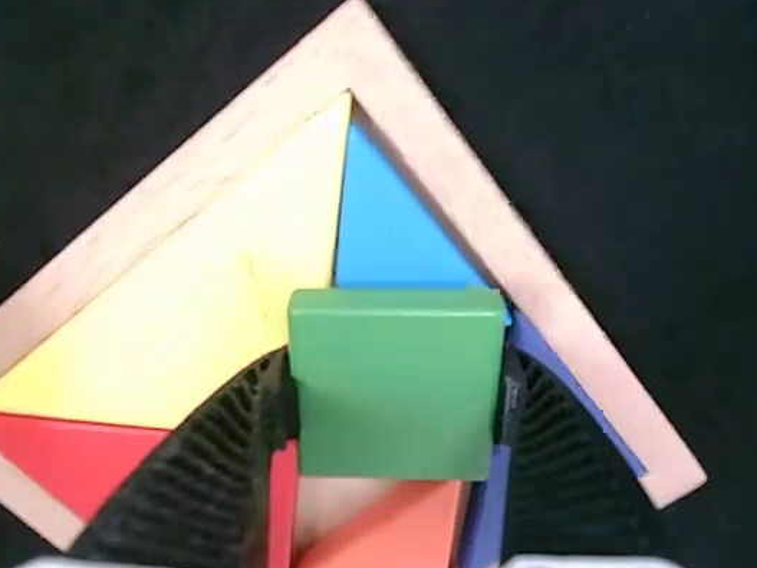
- gripper opening for the green square: 3.9cm
